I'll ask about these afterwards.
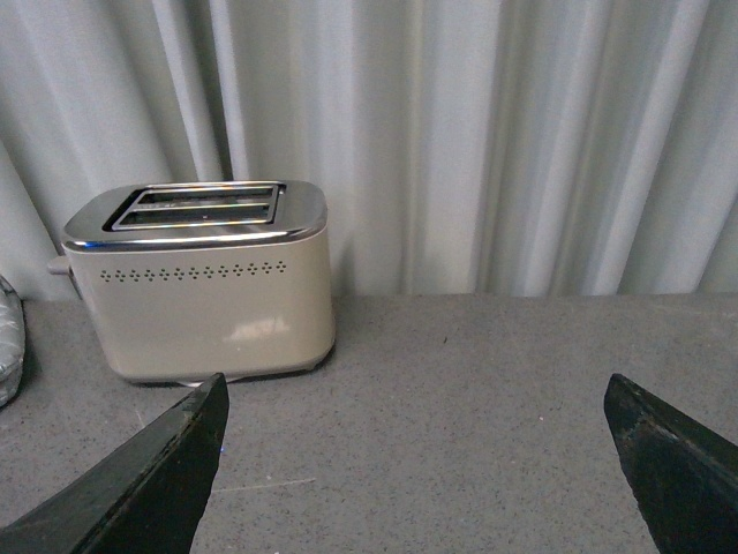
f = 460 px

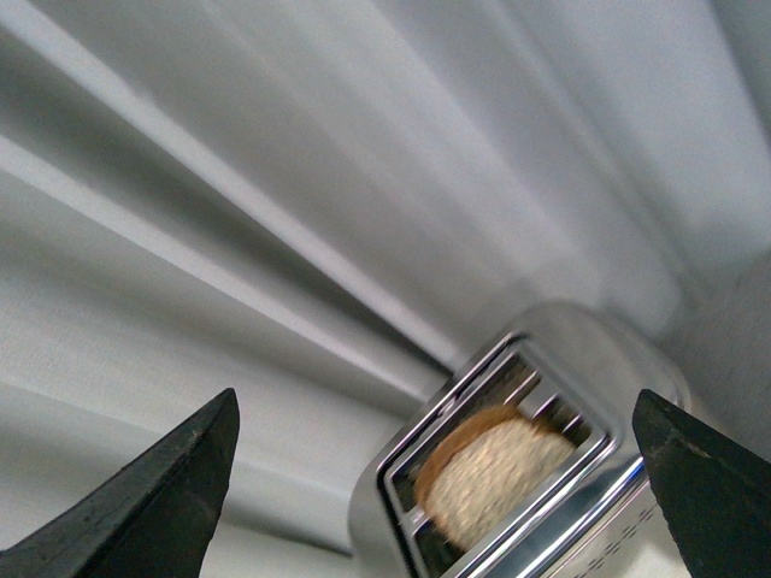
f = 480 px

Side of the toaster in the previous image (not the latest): left.
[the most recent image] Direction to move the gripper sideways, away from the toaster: left.
